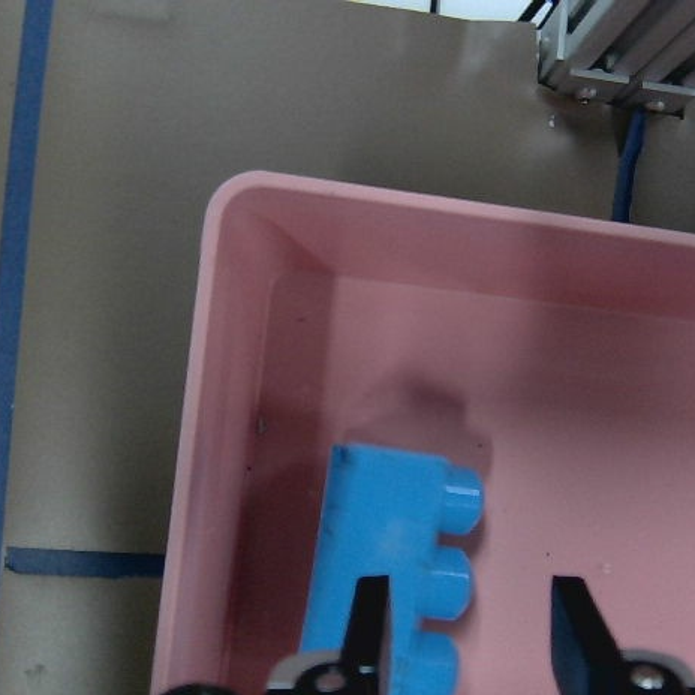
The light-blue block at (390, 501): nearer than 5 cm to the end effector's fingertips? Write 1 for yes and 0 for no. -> 0
